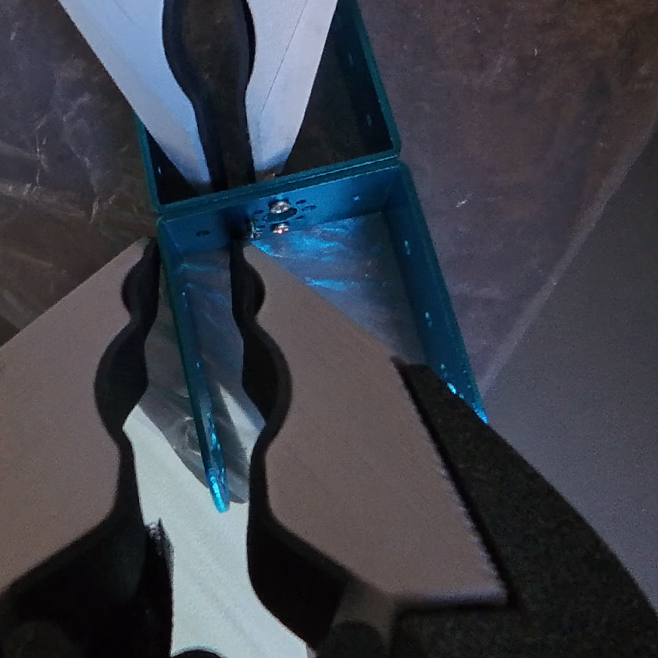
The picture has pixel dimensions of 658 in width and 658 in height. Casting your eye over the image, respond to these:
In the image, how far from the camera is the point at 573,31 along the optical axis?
171 millimetres

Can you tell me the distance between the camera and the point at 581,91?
16.8 cm

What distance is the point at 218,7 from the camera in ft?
0.541

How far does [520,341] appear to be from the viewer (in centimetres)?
15.6

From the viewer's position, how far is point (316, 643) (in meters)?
0.080
